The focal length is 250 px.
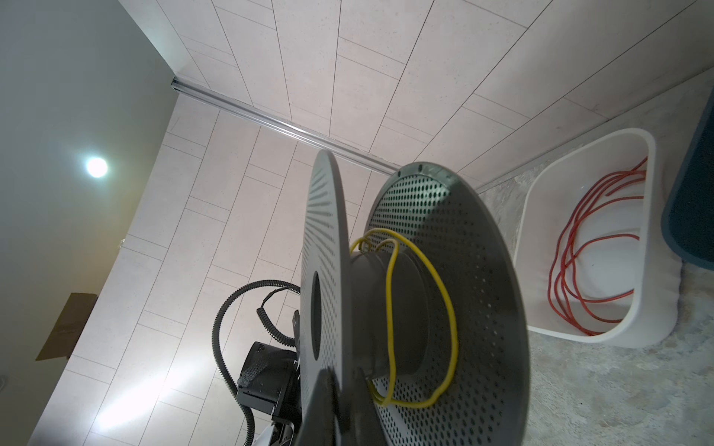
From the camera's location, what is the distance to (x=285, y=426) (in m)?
0.330

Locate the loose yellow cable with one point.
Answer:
(389, 309)

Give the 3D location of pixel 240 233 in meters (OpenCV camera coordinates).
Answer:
(-0.313, -0.017, 0.759)

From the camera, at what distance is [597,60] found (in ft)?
1.138

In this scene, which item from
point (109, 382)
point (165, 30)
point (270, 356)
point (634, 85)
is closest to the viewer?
point (270, 356)

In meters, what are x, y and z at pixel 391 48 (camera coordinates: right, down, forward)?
(0.082, -0.312, 0.437)

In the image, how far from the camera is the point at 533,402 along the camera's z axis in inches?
14.40

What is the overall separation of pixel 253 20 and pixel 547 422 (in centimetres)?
77.6

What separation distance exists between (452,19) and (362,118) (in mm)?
299

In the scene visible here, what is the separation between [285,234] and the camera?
0.770 metres

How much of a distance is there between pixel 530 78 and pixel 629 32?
0.347 ft

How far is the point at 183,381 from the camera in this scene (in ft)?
2.372

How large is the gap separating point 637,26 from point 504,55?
0.135 m

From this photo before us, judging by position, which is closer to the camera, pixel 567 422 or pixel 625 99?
pixel 567 422

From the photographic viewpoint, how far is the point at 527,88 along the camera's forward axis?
1.370 ft

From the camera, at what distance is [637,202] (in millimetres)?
315

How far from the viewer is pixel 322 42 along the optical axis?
0.471 meters

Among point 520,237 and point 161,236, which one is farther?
point 161,236
